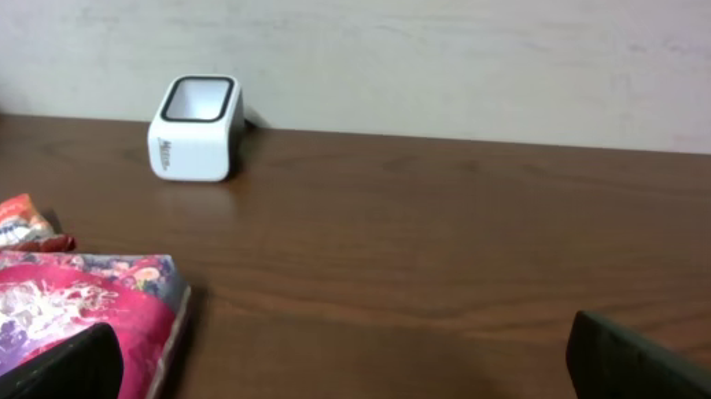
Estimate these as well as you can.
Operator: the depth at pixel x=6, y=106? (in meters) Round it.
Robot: roughly 0.64 meters
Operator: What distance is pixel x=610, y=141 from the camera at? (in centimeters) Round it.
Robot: roughly 60 centimeters
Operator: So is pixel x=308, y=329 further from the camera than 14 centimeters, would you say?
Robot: yes
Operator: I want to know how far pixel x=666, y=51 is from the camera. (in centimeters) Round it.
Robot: roughly 54 centimeters
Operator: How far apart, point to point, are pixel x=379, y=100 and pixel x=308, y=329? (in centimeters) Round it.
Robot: roughly 37 centimeters
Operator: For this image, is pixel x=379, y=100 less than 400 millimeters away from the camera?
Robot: no
